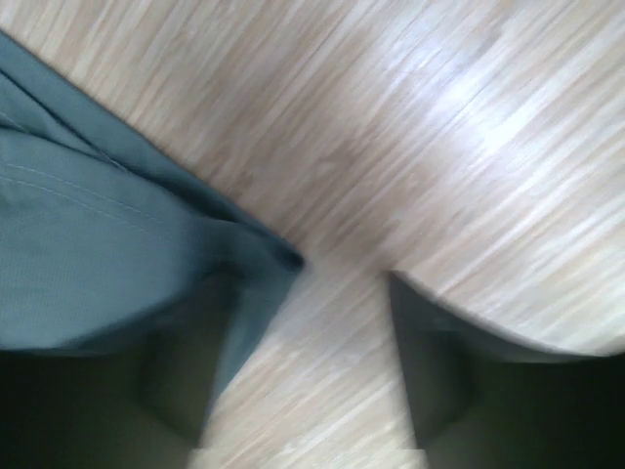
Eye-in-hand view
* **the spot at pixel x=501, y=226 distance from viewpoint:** 14.3 cm.
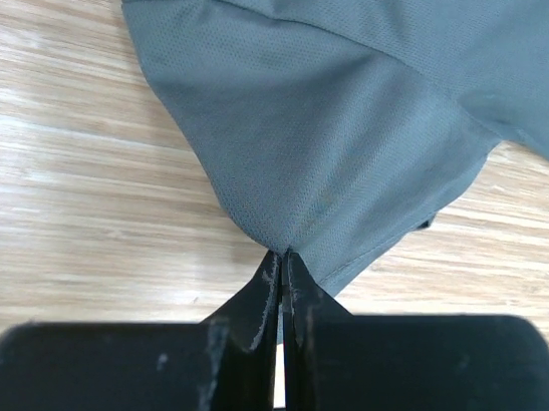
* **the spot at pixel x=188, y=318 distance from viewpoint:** 19.4 cm.
